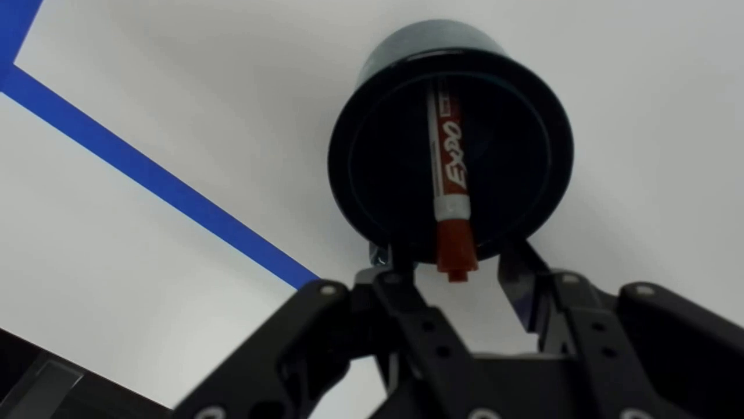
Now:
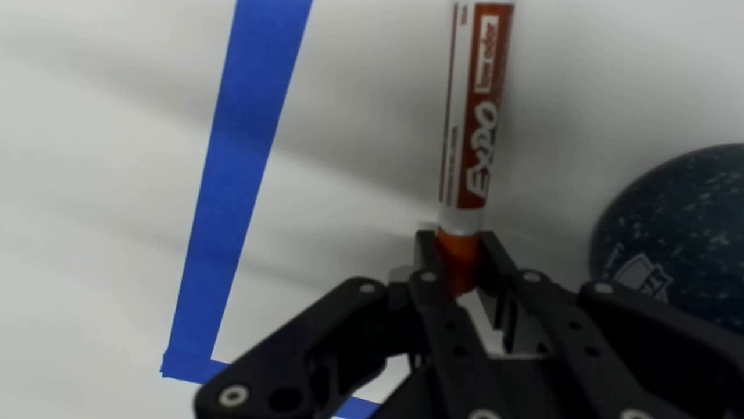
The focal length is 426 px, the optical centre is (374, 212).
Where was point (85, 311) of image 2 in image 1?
out of view
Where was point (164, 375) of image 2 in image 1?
out of view
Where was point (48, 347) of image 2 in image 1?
out of view
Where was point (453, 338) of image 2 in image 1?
on the gripper
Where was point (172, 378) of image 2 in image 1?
out of view
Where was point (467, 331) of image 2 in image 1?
on the gripper
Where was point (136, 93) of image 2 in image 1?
out of view
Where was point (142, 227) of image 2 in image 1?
out of view
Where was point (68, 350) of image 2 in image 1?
out of view
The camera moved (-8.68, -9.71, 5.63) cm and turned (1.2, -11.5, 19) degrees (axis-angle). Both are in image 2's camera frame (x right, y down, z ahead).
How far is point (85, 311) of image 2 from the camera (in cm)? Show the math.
Match in image 1: out of view, so can't triangulate
Depth by eye: about 22.1 cm
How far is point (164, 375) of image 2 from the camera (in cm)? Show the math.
Match in image 1: out of view, so can't triangulate
Depth by eye: about 24.9 cm
